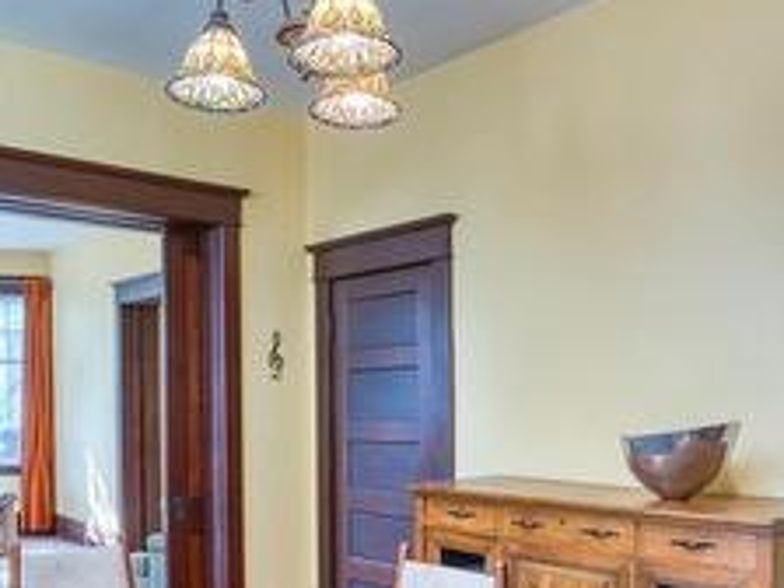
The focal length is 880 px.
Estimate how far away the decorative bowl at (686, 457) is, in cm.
265.4
